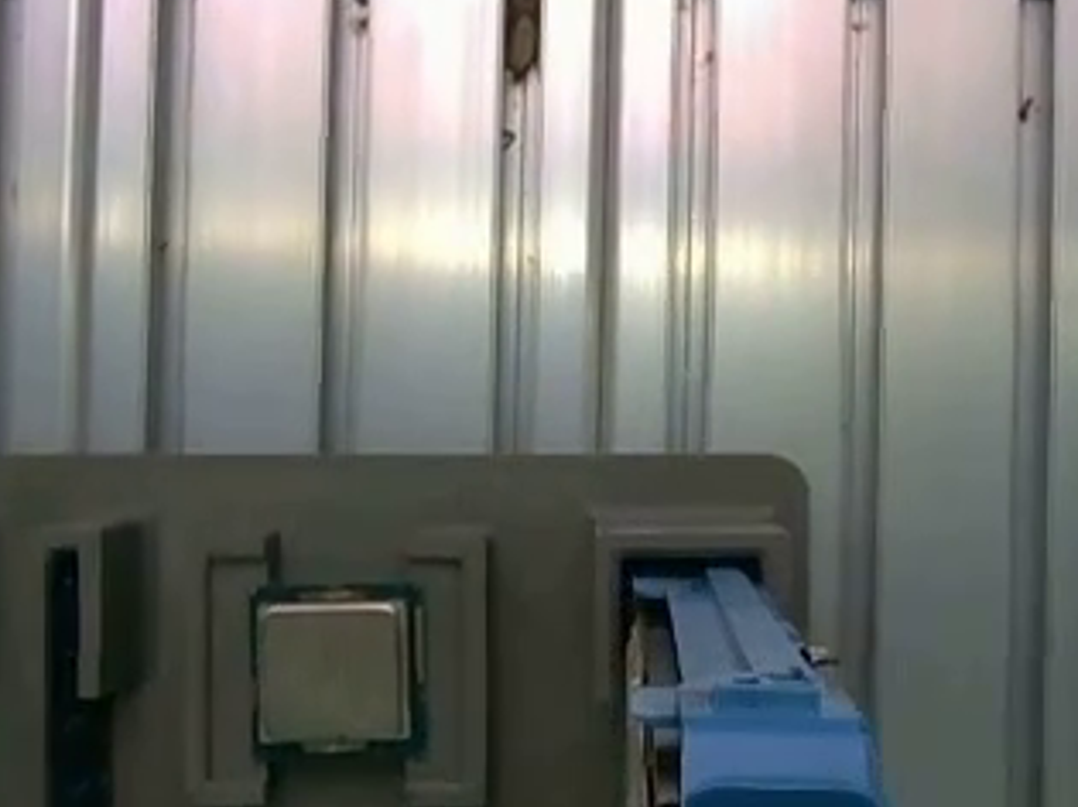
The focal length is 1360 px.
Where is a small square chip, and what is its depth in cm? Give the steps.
Position in the image: (340, 671)
Edge pixels: (333, 589), (333, 750)
Size in pixels = 750 - 589 = 161 px
Actual size ≈ 3.4 cm
Depth = focal length · actual size / size in pixels = 1360 · 3.4 / 161 = 28.7 cm
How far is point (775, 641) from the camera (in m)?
0.183
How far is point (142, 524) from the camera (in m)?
0.299
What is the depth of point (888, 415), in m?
0.313
